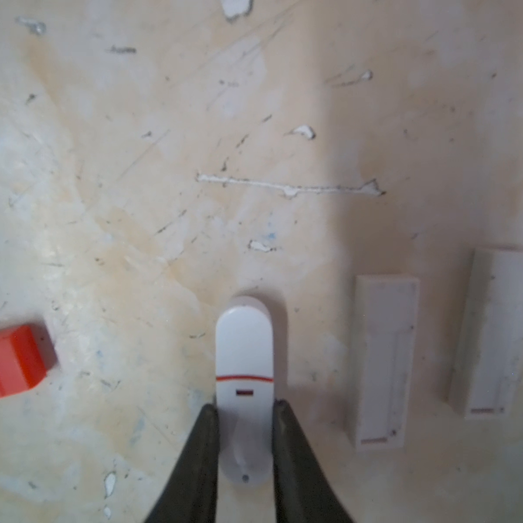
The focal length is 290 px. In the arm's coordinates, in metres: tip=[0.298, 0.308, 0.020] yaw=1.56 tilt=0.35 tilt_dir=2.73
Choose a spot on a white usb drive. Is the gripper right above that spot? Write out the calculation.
White usb drive: at (245, 352)
Where the gripper would land: (245, 418)
Error right in the image ≈ -0.001 m
Error up in the image ≈ 0.024 m
Image right, in the arm's axes = (cos(yaw), sin(yaw)) = (cos(1.56), sin(1.56)) = (0.011, 1.000)
Image up, in the arm's axes = (-sin(yaw), cos(yaw)) = (-1.000, 0.011)
Move = error right * image right + error up * image up = -0.001 * (0.011, 1.000) + 0.024 * (-1.000, 0.011) = (-0.024, -0.001) m
Goal = tip + move = (0.298, 0.308) + (-0.024, -0.001) = (0.274, 0.307) m
Distance to move = sqrt((-0.024)^2 + (-0.001)^2) = 0.024 m
Lined up (within 0.02 m)? 0.024 >= 0.02, so no
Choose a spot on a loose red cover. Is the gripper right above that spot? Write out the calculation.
Loose red cover: at (5, 362)
Where the gripper would land: (245, 418)
Error right in the image ≈ -0.068 m
Error up in the image ≈ 0.023 m
Image right, in the arm's axes = (cos(yaw), sin(yaw)) = (cos(1.56), sin(1.56)) = (0.011, 1.000)
Image up, in the arm's axes = (-sin(yaw), cos(yaw)) = (-1.000, 0.011)
Move = error right * image right + error up * image up = -0.068 * (0.011, 1.000) + 0.023 * (-1.000, 0.011) = (-0.024, -0.068) m
Goal = tip + move = (0.298, 0.308) + (-0.024, -0.068) = (0.274, 0.240) m
Distance to move = sqrt((-0.024)^2 + (-0.068)^2) = 0.072 m
Lined up (within 0.02 m)? 0.072 >= 0.02, so no
